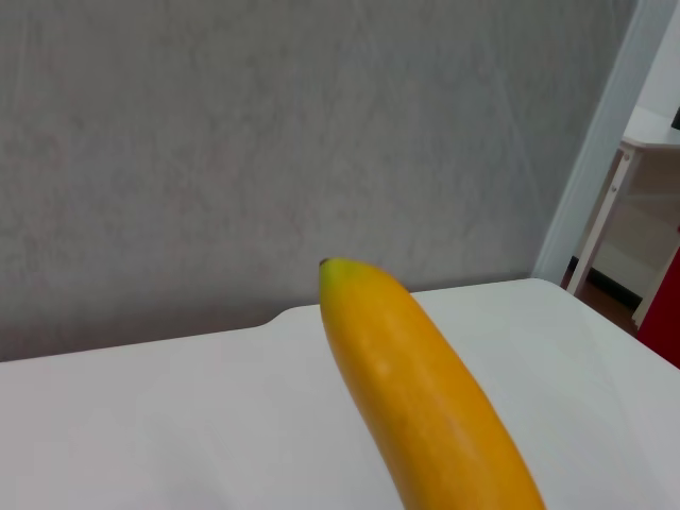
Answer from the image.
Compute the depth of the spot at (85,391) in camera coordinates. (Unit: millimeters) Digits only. 495
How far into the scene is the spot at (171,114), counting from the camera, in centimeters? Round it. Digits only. 51
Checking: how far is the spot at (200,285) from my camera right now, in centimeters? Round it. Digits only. 61
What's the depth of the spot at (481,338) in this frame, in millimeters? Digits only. 656
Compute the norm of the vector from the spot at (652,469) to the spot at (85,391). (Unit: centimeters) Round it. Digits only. 44
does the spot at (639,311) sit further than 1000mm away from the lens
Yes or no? yes
